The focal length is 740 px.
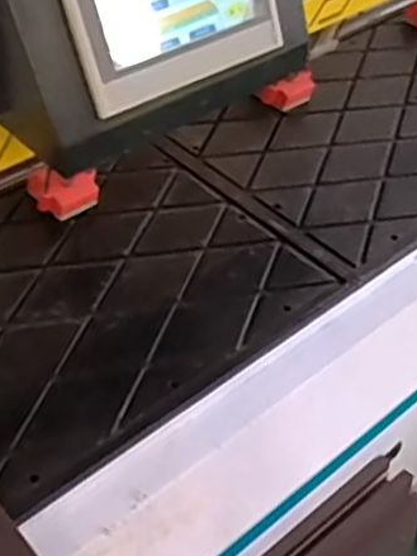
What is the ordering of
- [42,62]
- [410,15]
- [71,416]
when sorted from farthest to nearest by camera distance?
[410,15] > [71,416] > [42,62]

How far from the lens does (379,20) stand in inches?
54.70

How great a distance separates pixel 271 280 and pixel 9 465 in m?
0.385

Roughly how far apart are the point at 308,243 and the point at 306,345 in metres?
0.156

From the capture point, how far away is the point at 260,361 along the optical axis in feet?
2.772

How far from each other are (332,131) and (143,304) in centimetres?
46.8

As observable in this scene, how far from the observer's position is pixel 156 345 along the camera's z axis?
853 mm

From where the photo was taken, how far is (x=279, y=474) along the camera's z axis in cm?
87.3

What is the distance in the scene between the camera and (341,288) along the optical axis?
91.3 centimetres

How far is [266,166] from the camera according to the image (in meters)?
1.098

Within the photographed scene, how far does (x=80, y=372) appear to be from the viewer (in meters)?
0.822

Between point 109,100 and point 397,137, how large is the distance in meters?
0.681

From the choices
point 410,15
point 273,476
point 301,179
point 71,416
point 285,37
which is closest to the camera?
point 285,37

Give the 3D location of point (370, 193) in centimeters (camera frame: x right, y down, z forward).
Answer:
(22.9, -11.9, 105.7)

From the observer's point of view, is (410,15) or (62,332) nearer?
(62,332)

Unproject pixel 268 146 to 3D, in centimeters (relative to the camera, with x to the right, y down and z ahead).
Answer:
(9.0, -19.7, 112.8)

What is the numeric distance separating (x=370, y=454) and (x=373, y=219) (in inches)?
12.90

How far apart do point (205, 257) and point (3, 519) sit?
41.8cm

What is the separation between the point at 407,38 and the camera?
138.4 centimetres

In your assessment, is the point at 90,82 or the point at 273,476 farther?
the point at 273,476

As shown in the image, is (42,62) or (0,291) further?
(0,291)

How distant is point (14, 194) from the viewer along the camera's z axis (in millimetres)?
1023

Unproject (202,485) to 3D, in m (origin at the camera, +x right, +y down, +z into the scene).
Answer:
(-0.007, 0.226, 0.792)
